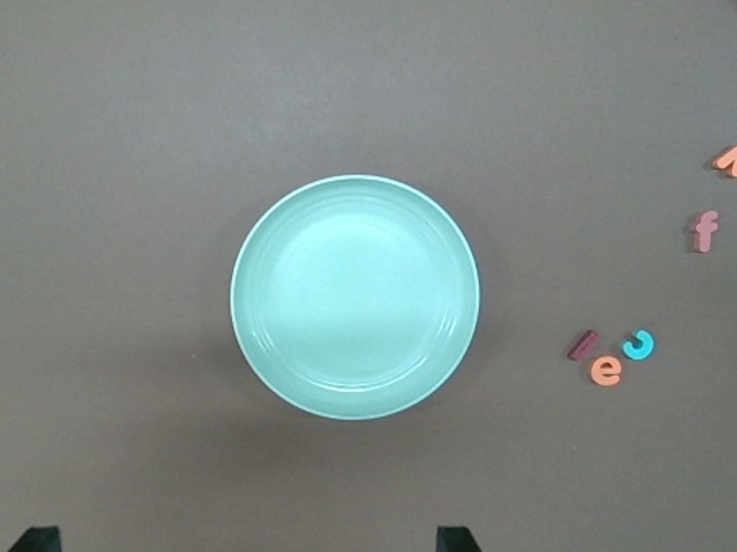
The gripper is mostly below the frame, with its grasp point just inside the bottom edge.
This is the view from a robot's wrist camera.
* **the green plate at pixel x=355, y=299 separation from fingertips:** 367 millimetres
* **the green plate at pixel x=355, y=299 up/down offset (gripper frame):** 32 millimetres up
